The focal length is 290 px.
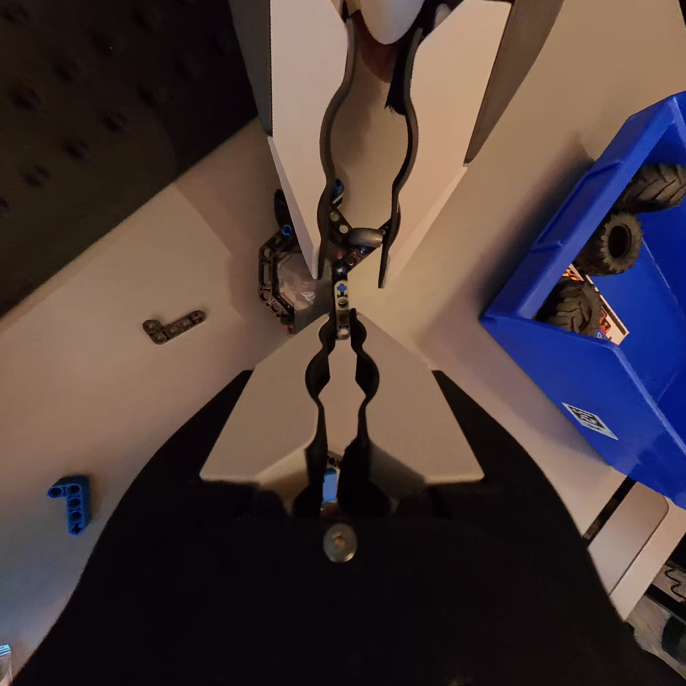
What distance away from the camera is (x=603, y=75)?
247 millimetres

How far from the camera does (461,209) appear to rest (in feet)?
0.730

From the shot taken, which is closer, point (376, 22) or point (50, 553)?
point (376, 22)

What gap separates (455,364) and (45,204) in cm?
26.7

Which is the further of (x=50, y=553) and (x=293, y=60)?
(x=50, y=553)

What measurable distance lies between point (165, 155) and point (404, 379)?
0.544 ft

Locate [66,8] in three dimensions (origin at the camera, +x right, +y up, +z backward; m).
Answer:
(-0.120, 0.145, -0.126)

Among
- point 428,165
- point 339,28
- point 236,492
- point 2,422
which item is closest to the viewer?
point 236,492

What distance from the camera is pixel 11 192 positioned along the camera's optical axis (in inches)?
5.05

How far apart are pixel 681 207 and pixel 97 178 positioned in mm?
421

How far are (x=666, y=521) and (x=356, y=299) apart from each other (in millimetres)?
512

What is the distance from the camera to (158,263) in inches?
6.53

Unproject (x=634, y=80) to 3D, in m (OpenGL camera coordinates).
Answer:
(0.261, 0.235, -0.258)

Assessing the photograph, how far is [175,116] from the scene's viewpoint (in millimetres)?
146

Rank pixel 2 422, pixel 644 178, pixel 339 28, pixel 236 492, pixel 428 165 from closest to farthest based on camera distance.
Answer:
pixel 236 492 → pixel 339 28 → pixel 428 165 → pixel 2 422 → pixel 644 178

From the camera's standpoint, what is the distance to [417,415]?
7.9 cm

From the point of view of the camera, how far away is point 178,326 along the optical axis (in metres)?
0.168

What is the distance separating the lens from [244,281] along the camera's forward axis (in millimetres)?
181

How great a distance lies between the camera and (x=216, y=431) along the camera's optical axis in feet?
0.241

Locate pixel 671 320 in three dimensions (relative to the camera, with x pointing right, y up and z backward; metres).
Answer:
(0.360, 0.024, -0.317)

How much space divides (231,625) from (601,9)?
43.5 cm

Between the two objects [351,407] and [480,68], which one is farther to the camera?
[351,407]

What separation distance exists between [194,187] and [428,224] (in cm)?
13.5
